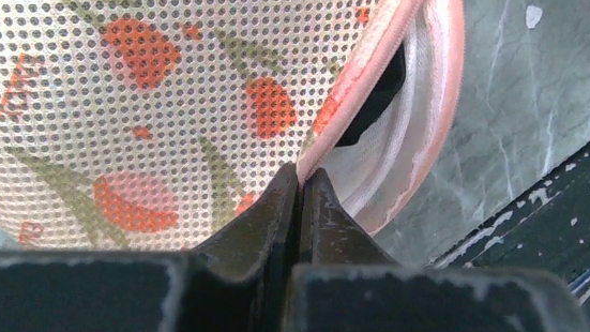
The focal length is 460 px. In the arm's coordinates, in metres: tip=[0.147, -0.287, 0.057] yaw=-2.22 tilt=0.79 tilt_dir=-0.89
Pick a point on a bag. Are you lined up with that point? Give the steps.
Bag: pixel (148, 16)
Spot straight below the gripper: (283, 147)
Error right in the image ≈ -0.047 m
Error up in the image ≈ 0.050 m
Image right, in the arm's axes = (cos(yaw), sin(yaw)) = (cos(-2.22), sin(-2.22)) = (-0.605, -0.797)
Image up, in the arm's axes = (-sin(yaw), cos(yaw)) = (0.797, -0.605)
Move = error right * image right + error up * image up = -0.047 * (-0.605, -0.797) + 0.050 * (0.797, -0.605) = (0.068, 0.007) m
New position = tip + move = (0.147, -0.287) + (0.068, 0.007) = (0.215, -0.280) m
Length of the move = sqrt(0.068^2 + 0.007^2) = 0.068 m
Lined up (within 0.02 m)? 0.068 >= 0.02, so no
